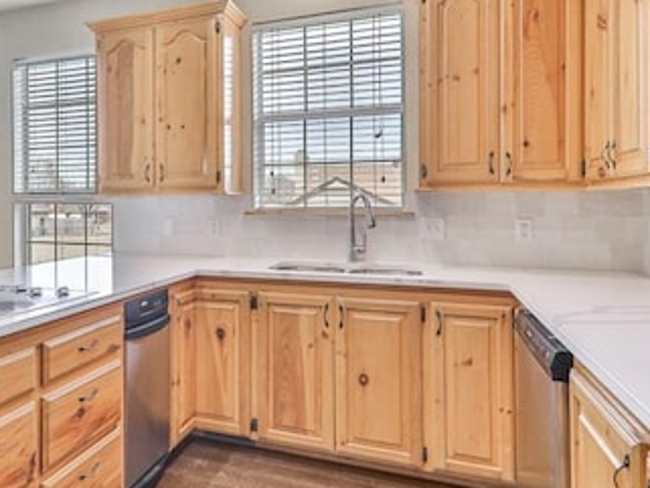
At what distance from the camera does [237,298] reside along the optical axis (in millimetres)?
2776

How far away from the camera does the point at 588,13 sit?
262 centimetres

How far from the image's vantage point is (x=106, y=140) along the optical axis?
3.13 metres

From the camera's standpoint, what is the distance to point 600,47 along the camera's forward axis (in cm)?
252

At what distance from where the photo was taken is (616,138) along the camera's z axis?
7.75 ft

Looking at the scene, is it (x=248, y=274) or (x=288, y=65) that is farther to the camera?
(x=288, y=65)

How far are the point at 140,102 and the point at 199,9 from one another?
0.65m

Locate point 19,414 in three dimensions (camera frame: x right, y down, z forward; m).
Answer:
(-0.98, 0.55, 1.61)

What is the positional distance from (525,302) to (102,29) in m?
2.75

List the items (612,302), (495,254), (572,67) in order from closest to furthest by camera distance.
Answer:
1. (612,302)
2. (572,67)
3. (495,254)

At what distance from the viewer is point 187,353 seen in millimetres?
2772

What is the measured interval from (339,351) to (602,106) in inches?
61.2

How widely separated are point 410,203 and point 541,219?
2.15ft

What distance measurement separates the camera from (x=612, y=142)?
2.40 metres

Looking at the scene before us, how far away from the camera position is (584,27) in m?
2.66

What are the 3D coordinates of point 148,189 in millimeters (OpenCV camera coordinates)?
(-1074, -331, 3102)

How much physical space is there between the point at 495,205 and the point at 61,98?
309cm

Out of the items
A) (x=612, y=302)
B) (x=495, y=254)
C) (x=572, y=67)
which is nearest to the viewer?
(x=612, y=302)

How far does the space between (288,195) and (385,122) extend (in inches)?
28.5

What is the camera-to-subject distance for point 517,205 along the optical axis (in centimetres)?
312

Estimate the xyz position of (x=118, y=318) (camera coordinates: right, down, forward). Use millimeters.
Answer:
(-871, 313, 2162)

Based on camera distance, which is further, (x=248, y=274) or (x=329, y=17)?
(x=329, y=17)

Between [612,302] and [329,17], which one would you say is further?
[329,17]
